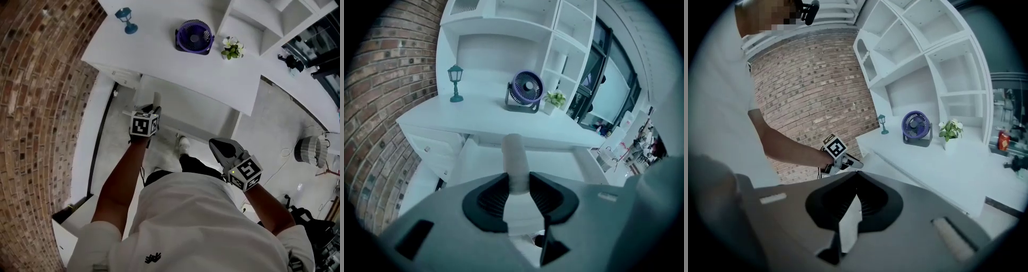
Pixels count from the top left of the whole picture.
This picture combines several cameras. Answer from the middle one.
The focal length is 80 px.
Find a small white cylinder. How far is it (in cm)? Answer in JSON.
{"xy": [515, 160], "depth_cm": 10.3}
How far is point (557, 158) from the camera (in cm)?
36.0
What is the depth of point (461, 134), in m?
0.231
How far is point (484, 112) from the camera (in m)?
0.314
